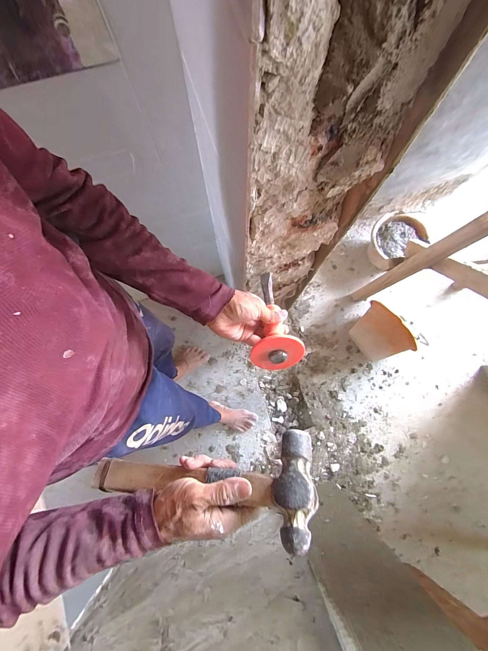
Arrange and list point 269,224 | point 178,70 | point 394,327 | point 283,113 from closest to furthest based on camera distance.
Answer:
point 283,113 < point 269,224 < point 178,70 < point 394,327

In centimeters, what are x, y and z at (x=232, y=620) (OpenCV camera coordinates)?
(-2.7, 70.2, 65.0)

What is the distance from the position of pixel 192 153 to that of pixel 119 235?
0.436 m

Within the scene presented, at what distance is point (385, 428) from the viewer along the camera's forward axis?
1163mm

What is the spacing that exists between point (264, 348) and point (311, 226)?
18.9 centimetres

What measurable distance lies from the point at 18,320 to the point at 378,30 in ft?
0.973

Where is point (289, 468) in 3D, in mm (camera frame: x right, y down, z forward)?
(49, 153, 292)

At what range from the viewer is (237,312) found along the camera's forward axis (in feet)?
1.233

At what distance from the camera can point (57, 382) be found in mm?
232

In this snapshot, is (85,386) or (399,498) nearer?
(85,386)

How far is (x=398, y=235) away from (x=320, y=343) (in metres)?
0.591

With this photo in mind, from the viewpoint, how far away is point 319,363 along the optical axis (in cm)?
123.3

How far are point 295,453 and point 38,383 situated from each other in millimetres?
253

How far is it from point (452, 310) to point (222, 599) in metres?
1.416

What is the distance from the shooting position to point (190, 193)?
29.22 inches

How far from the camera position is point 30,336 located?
0.205 metres

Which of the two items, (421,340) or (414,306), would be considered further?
(414,306)

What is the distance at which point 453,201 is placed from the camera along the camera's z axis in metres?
1.372

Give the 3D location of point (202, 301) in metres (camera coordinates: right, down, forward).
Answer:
(-0.055, -0.032, 0.363)

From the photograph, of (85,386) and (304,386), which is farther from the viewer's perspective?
(304,386)

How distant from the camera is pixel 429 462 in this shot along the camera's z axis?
3.735ft

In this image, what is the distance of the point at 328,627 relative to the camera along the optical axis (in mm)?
571

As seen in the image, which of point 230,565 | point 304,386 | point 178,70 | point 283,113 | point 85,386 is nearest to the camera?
point 283,113
